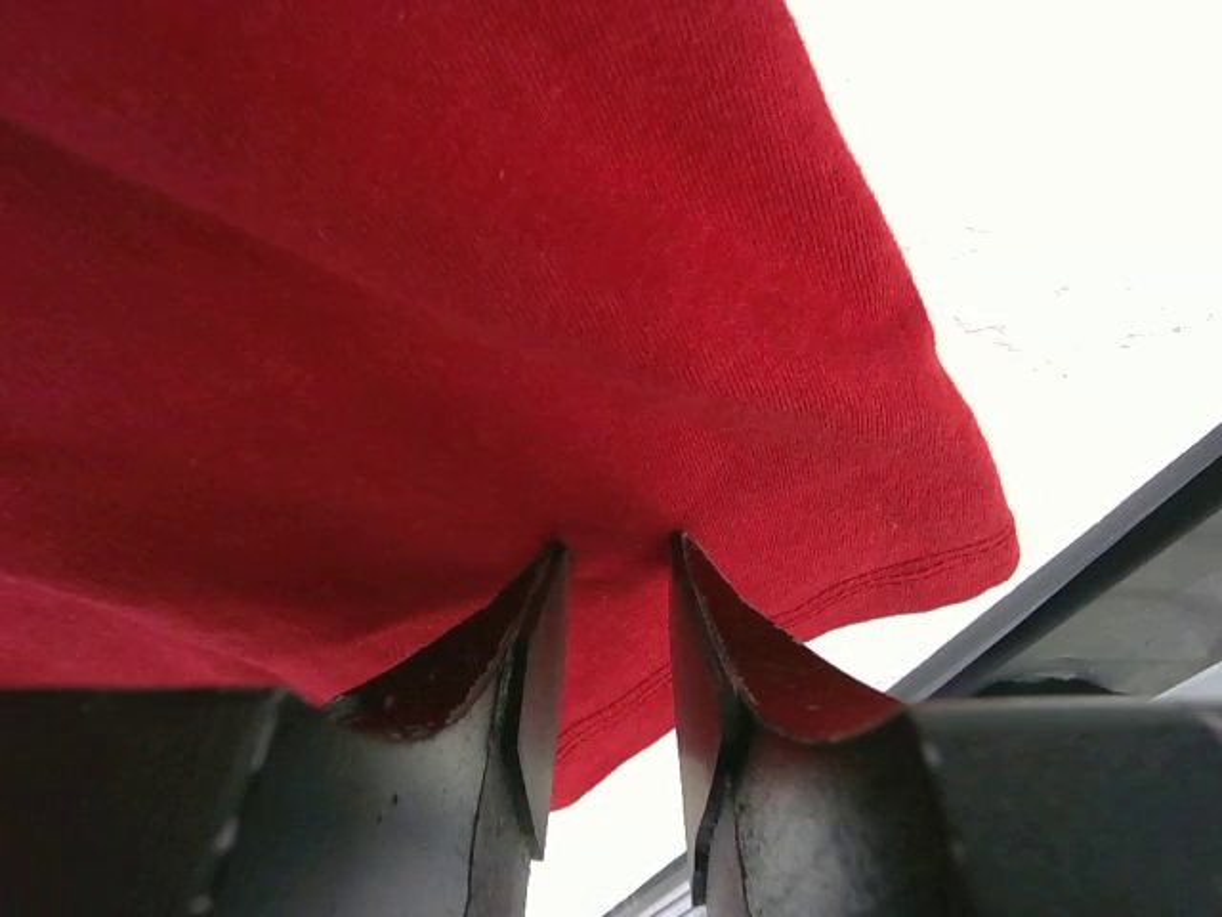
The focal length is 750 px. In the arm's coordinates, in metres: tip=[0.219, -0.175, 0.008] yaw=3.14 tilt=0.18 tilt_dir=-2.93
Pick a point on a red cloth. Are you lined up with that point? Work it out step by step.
Red cloth: at (392, 295)
Going straight down, the gripper lands at: (613, 555)
Gap right in the image ≈ -0.028 m
Gap up in the image ≈ 0.066 m
Image right, in the arm's axes = (cos(yaw), sin(yaw)) = (cos(3.14), sin(3.14)) = (-1.000, 0.002)
Image up, in the arm's axes = (-sin(yaw), cos(yaw)) = (-0.002, -1.000)
Move = gap right · image right + gap up · image up = -0.028 · (-1.000, 0.002) + 0.066 · (-0.002, -1.000) = (0.028, -0.066) m
Target = tip + move = (0.219, -0.175) + (0.028, -0.066) = (0.247, -0.241) m
Distance to move = √(0.028² + (-0.066)²) = 0.072 m
Lined up (within 0.02 m)? 0.072 ≥ 0.02, so no
